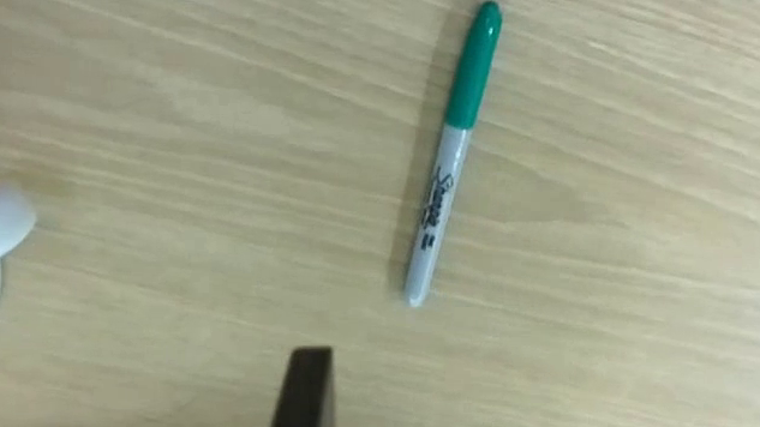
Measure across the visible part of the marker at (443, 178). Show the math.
Actual size ~ 13.3 cm
Opposite edges: (409, 305), (491, 1)
Apparent size = sqrt((491 - 409)**2 + (305 - 1)**2) = 315 px
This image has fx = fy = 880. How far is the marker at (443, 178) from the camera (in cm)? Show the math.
Distance from the camera = focal length * actual size / apparent size = 880 * 13.3 / 315 = 37.2 cm
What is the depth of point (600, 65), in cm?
36.7
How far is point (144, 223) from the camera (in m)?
0.374
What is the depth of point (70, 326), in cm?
39.0
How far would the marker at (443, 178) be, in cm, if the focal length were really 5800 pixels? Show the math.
Distance from the camera = focal length * actual size / apparent size = 5800 * 13.3 / 315 = 244.9 cm
